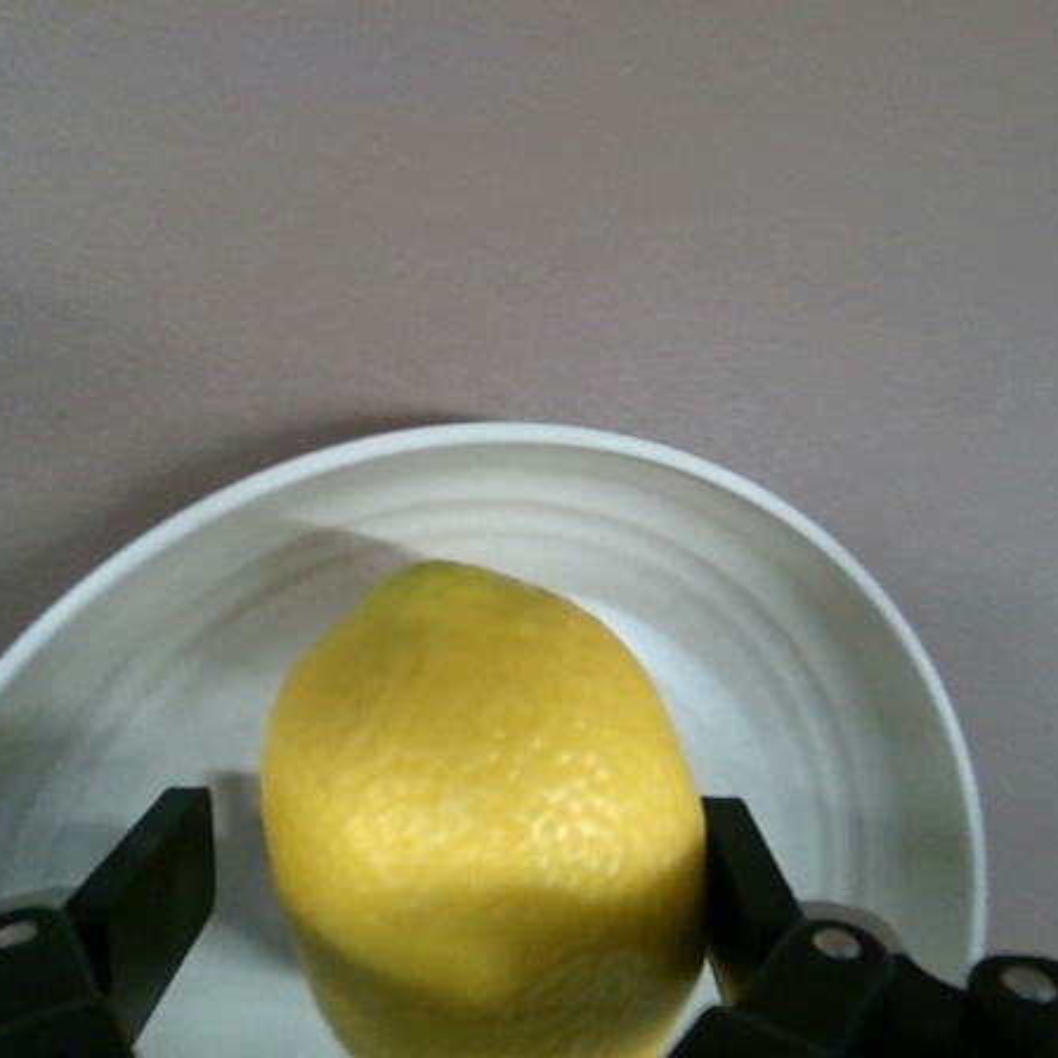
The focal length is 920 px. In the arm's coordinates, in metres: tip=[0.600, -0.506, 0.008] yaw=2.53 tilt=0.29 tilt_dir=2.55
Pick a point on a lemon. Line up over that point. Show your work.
Lemon: pixel (485, 813)
Where the gripper would land: (455, 847)
Error right in the image ≈ -0.007 m, ignoring height (the point only appears right of the landing spot because of the viewpoint)
Error up in the image ≈ 0.028 m
Image right, in the arm's axes = (cos(yaw), sin(yaw)) = (cos(2.53), sin(2.53)) = (-0.819, 0.574)
Image up, in the arm's axes = (-sin(yaw), cos(yaw)) = (-0.574, -0.819)
Move = error right × image right + error up × image up = -0.007 × (-0.819, 0.574) + 0.028 × (-0.574, -0.819) = (-0.010, -0.027) m
Target = tip + move = (0.600, -0.506) + (-0.010, -0.027) = (0.590, -0.533) m
Length of the move = √((-0.010)² + (-0.027)²) = 0.029 m
Already lined up (within 0.02 m)? 0.029 ≥ 0.02, so no
